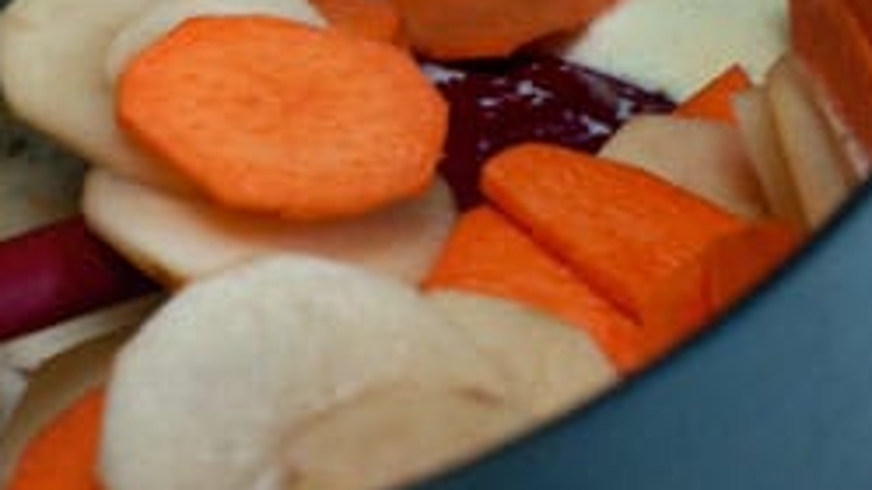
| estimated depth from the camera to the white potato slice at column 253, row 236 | 26 in |
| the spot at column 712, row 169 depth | 28 in |
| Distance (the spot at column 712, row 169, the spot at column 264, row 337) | 4 in |
